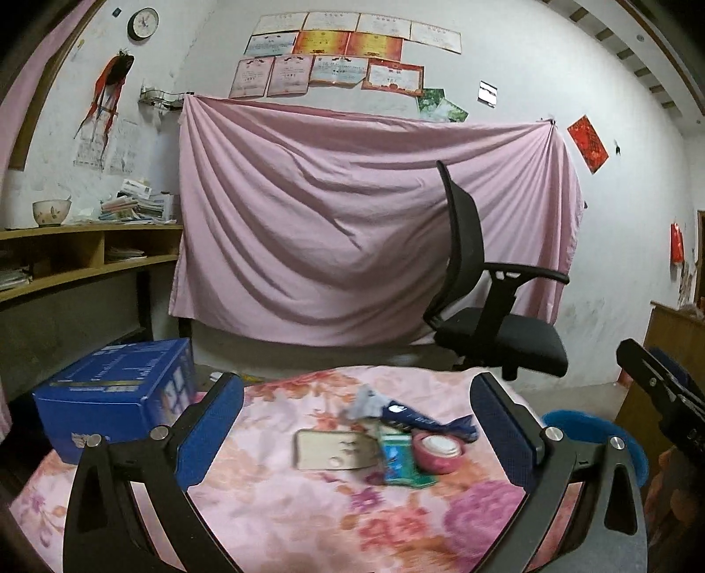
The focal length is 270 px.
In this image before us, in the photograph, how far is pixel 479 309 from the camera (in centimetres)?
101.4

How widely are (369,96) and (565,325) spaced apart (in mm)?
1606

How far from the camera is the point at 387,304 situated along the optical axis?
111.0 centimetres

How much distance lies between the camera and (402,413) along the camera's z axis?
267mm

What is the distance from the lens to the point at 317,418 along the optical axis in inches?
11.27

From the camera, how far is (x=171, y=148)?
990mm

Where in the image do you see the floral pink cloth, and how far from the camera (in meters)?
(274,497), 0.170 meters

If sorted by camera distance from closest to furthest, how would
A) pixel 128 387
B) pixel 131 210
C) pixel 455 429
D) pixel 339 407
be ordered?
pixel 128 387
pixel 455 429
pixel 339 407
pixel 131 210

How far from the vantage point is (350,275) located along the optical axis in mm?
1077

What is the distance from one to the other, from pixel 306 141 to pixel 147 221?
719 millimetres

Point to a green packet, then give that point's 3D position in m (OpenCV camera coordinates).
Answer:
(399, 458), at (0.043, 0.150, 0.219)

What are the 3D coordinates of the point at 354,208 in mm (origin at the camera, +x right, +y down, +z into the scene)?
(5, -352, 1033)

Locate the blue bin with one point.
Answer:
[590,431]

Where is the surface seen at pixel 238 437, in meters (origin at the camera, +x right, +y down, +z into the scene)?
(-0.117, 0.142, 0.232)

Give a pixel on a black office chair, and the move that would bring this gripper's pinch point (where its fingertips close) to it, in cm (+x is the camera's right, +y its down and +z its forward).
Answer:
[493,308], offset (34.0, -0.8, 46.8)

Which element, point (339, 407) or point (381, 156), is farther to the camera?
point (381, 156)

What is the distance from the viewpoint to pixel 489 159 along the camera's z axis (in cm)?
101.9

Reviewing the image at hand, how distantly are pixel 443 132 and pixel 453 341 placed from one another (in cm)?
86.5

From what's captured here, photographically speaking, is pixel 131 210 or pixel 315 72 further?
pixel 315 72

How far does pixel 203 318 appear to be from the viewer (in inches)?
42.73

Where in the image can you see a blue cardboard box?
(120, 396)

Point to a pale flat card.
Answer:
[336, 448]

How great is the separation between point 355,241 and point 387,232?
0.436 feet
